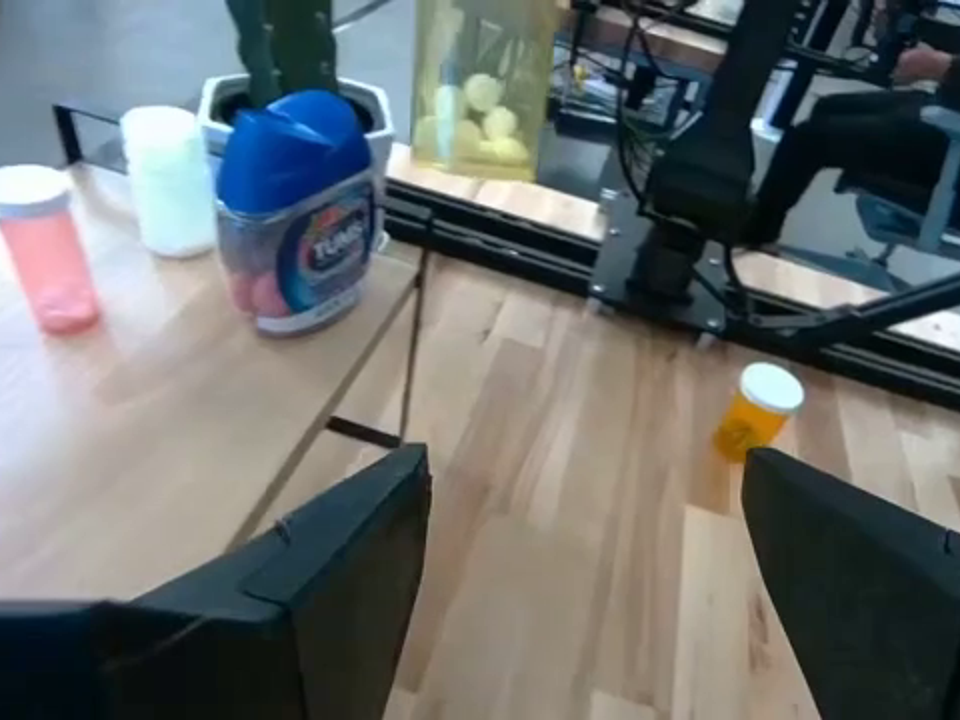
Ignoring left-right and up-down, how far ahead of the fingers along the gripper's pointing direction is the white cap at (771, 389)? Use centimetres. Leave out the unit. 33.4
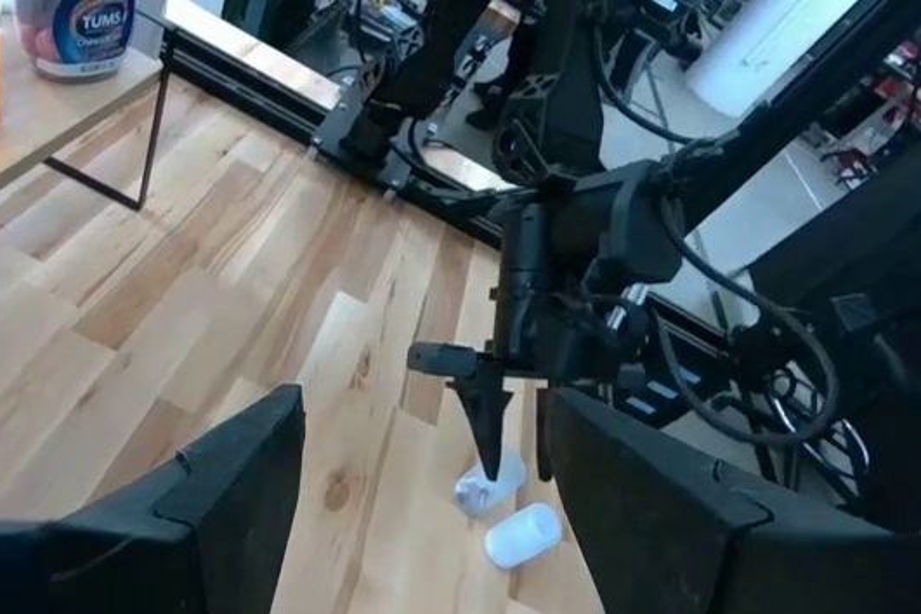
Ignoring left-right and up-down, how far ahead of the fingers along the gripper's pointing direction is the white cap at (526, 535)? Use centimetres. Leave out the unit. 24.1
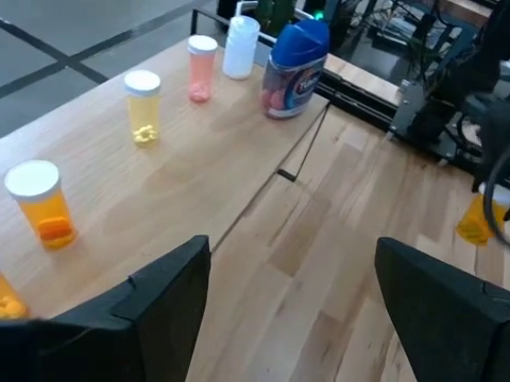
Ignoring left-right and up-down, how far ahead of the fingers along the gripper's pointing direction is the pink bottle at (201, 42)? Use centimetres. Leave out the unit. 25.6
